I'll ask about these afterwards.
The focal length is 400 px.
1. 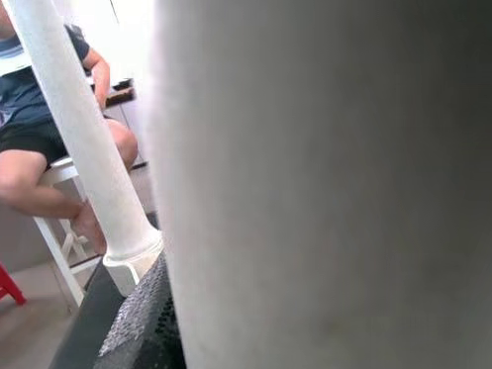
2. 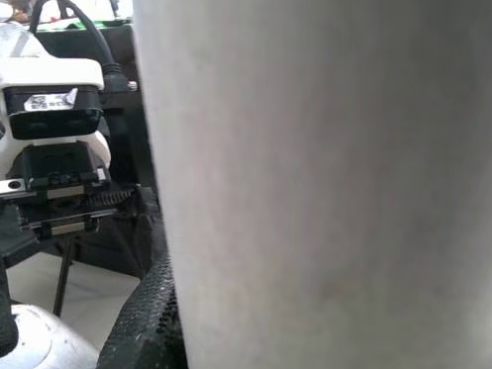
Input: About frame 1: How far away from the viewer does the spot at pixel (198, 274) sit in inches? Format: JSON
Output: {"answer_in": 2.4}
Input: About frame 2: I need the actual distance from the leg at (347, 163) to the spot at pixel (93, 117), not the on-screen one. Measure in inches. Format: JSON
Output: {"answer_in": 7.2}
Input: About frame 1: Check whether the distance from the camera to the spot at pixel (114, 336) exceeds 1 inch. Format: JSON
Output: {"answer": true}
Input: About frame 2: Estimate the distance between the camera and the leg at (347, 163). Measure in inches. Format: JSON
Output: {"answer_in": 1.8}
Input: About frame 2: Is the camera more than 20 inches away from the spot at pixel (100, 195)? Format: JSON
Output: {"answer": false}
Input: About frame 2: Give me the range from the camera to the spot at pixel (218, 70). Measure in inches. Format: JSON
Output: {"answer_in": 1.8}
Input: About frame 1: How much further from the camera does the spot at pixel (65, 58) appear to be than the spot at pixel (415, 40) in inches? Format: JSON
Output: {"answer_in": 12.4}
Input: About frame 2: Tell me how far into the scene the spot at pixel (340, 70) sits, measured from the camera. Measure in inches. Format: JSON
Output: {"answer_in": 1.7}
